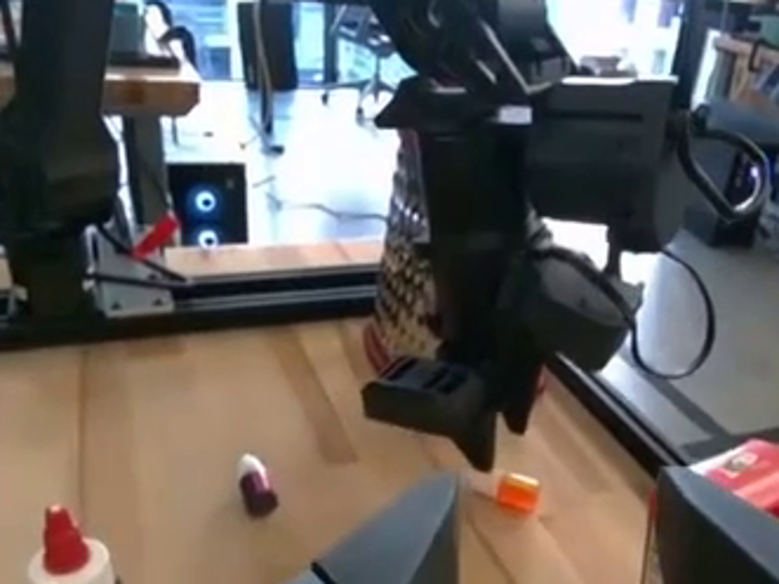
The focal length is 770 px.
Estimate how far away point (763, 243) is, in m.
3.555
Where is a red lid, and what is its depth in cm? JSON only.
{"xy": [64, 545], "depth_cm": 27.2}
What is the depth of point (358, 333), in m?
0.660
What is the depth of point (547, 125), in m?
0.356
